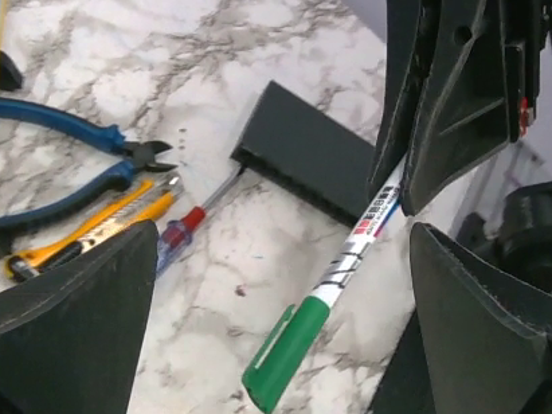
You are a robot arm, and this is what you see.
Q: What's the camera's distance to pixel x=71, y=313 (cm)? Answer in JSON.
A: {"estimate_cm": 9.9}
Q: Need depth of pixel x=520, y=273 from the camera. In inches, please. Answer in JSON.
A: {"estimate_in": 18.1}
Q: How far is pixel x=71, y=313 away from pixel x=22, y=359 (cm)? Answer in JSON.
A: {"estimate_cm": 1.7}
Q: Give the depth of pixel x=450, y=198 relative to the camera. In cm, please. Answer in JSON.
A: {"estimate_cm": 62.1}
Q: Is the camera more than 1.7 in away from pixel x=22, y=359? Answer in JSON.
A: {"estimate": true}
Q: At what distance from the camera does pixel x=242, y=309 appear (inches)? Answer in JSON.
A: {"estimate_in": 16.7}
